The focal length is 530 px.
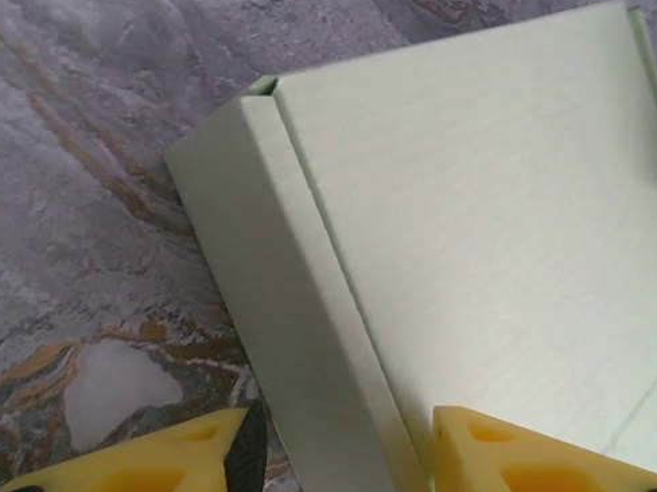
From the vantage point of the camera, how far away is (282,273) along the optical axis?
0.092 m

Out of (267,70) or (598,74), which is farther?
(598,74)

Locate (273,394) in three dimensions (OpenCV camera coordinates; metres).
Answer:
(-0.012, 0.032, 0.114)

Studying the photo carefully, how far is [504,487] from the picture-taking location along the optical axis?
6.4 cm

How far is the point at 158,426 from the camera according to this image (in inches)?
4.07

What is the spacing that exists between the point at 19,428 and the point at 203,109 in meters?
0.074

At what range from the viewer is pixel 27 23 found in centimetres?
9.9

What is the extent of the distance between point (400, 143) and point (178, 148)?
4.4cm

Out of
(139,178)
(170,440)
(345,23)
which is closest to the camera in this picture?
(170,440)

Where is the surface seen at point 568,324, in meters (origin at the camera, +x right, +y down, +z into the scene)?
(0.058, 0.019, 0.128)

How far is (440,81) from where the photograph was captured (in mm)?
109

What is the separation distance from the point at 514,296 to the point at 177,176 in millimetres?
77

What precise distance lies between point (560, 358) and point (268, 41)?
0.107m

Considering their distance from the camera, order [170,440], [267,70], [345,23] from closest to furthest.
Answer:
[170,440], [267,70], [345,23]

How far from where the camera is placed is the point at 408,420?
0.093 m

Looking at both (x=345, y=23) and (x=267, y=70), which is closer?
(x=267, y=70)

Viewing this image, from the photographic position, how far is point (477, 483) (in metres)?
0.064

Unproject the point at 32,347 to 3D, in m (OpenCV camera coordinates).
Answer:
(-0.051, 0.018, 0.092)

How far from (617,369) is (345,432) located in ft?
0.277

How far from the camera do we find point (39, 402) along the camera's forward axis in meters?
0.091

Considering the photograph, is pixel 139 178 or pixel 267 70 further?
pixel 267 70

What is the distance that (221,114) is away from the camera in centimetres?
8.7

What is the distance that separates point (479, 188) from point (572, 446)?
0.188 feet
